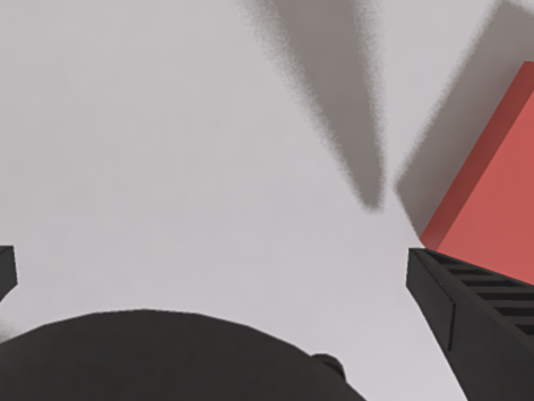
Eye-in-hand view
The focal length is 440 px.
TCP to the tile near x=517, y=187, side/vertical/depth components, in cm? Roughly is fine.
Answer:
right 7 cm; up 2 cm; back 0 cm
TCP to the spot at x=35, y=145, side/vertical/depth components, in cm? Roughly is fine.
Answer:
left 5 cm; up 3 cm; forward 1 cm
